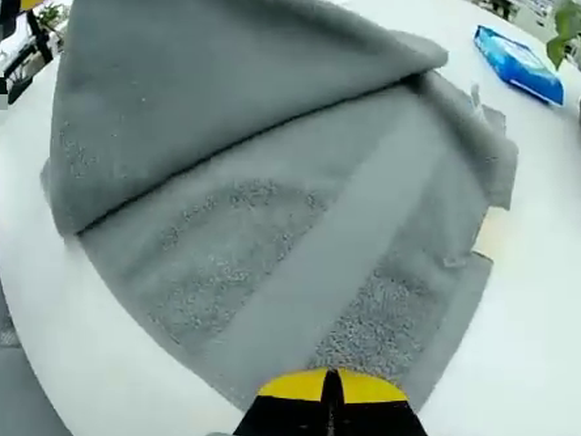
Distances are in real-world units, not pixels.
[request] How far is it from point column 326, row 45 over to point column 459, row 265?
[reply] 7.2 inches
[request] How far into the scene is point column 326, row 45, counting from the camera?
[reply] 7.2 inches
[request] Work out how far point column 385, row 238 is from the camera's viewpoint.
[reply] 5.7 inches
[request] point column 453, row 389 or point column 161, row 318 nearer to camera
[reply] Point column 453, row 389
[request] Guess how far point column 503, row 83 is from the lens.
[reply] 9.9 inches
